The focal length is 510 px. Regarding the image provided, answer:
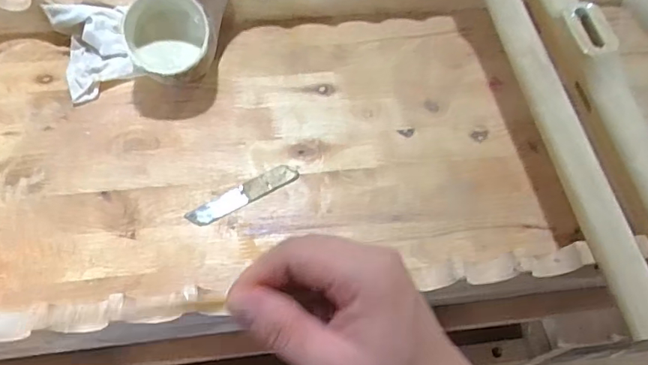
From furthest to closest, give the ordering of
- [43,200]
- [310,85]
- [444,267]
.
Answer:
1. [310,85]
2. [43,200]
3. [444,267]

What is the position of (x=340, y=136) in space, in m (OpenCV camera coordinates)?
(0.016, -0.044, 0.485)

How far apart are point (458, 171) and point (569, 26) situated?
161 mm

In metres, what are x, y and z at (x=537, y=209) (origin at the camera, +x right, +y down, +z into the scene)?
(0.191, 0.023, 0.460)

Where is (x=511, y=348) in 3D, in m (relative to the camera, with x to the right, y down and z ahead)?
(0.186, 0.164, 0.517)

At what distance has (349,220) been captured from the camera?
0.446 metres

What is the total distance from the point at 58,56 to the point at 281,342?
1.429 ft

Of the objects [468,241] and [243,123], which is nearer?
[468,241]

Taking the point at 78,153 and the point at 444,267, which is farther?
the point at 78,153

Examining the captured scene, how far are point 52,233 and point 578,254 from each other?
1.373 ft

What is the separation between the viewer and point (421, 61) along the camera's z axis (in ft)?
1.756

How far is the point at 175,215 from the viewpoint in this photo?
43.8cm

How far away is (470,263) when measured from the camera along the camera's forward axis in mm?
402

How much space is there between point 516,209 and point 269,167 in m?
0.225

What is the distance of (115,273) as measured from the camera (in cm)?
41.1

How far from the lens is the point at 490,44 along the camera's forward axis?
21.12 inches

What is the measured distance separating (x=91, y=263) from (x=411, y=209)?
0.891ft

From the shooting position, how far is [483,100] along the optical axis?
51.8cm

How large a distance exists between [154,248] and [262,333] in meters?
0.228

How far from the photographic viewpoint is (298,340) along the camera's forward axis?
22.3 centimetres

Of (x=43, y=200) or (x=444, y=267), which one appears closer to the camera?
(x=444, y=267)

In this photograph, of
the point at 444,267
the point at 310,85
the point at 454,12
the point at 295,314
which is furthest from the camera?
the point at 454,12

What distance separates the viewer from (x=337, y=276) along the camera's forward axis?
22.5cm
